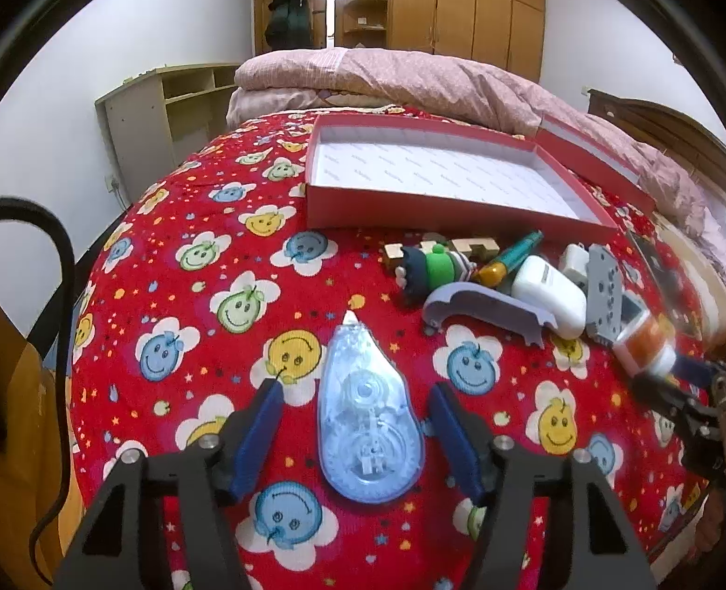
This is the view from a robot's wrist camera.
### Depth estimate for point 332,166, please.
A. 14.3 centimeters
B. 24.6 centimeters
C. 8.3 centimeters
B. 24.6 centimeters

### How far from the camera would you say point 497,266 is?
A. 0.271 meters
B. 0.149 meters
B. 0.149 meters

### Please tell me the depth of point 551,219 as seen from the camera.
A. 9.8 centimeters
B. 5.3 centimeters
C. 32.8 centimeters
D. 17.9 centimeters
D. 17.9 centimeters

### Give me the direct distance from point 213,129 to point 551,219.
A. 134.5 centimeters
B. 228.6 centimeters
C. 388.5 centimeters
B. 228.6 centimeters

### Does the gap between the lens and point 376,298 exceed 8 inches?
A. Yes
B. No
B. No

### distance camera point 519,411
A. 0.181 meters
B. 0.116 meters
B. 0.116 meters

